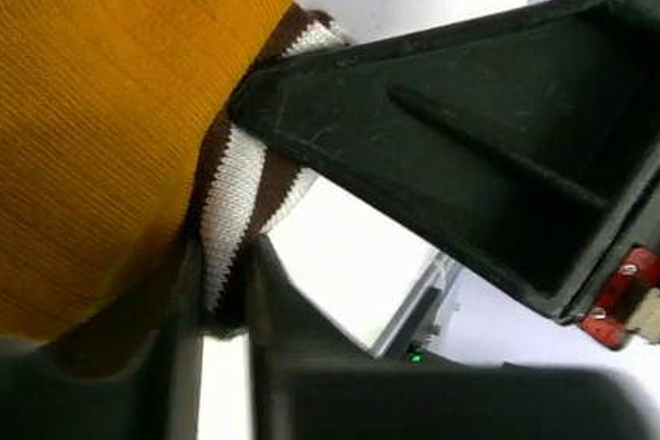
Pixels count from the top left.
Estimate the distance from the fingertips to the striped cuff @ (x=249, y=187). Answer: 2.0 cm
